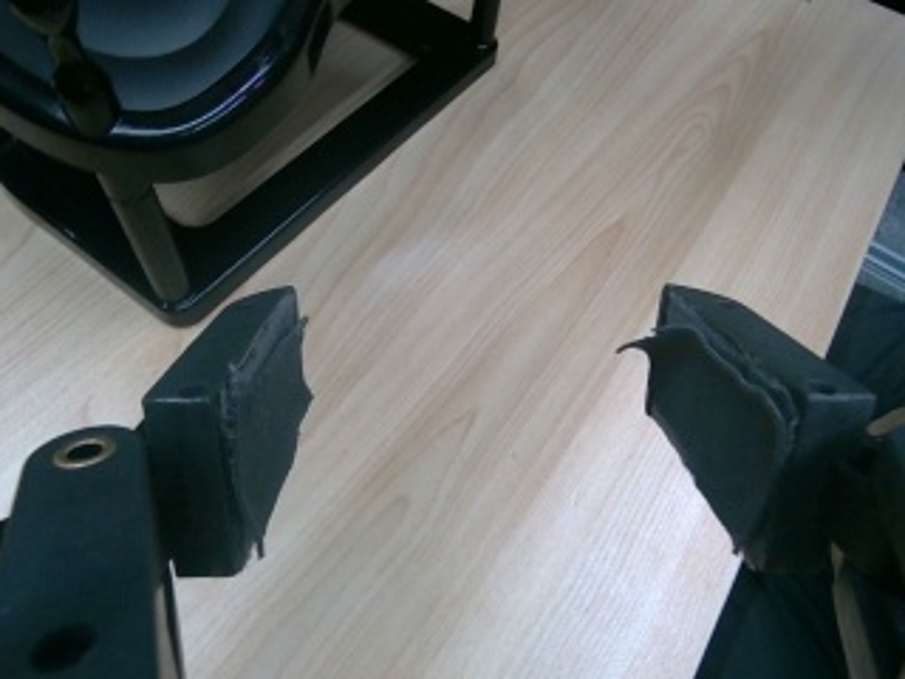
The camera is 25.0 cm above the table.
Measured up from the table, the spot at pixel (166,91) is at 10.6 cm.
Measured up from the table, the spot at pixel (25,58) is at 11.9 cm.
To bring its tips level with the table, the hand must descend 15.3 cm.
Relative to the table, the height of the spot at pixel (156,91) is 10.6 cm.
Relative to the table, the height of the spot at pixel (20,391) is 0.0 cm.
